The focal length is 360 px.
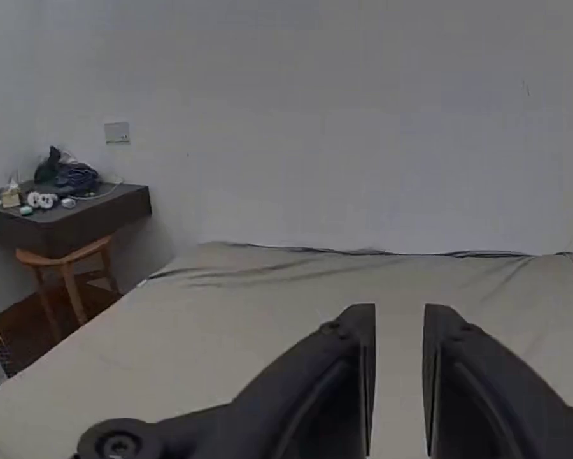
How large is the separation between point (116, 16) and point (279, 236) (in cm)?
129.4

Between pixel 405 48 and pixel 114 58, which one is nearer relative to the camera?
pixel 405 48

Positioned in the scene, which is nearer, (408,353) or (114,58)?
(408,353)

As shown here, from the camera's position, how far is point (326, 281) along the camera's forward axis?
1230 mm

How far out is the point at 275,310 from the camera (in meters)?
1.092

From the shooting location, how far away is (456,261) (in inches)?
48.76

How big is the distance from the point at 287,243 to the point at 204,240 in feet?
1.324

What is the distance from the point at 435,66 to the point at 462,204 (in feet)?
1.712

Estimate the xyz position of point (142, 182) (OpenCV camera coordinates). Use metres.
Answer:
(-0.700, -0.191, 1.686)

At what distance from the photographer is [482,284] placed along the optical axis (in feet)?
3.474

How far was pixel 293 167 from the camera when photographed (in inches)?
54.73

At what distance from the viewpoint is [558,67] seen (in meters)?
0.924

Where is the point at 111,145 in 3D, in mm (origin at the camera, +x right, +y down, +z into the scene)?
(-895, -361, 1688)

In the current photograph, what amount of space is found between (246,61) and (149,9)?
0.586m

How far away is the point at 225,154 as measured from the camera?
4.836 ft

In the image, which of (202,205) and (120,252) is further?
(120,252)

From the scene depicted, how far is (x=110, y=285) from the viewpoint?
164.3 cm

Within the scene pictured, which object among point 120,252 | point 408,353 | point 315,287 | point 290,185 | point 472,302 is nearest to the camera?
point 408,353

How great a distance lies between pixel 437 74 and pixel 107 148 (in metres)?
1.562

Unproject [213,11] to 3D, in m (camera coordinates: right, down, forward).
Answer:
(-0.349, -0.843, 1.294)

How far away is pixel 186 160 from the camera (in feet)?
5.093

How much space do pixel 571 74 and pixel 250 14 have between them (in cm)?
125.9

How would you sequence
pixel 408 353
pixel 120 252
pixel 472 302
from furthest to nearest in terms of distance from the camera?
pixel 120 252
pixel 472 302
pixel 408 353
